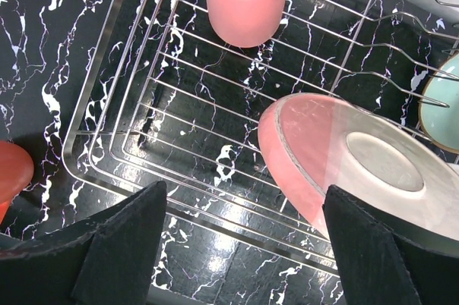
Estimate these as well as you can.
As viewed by the camera, the dish rack @ x=157, y=89 sits, relative to the gripper fingers, on the left.
Measured along the camera's axes, the move that sends the pale green bowl @ x=457, y=127 to where the dish rack @ x=157, y=89 is comes to 31cm to the left, 5cm up and 6cm forward.
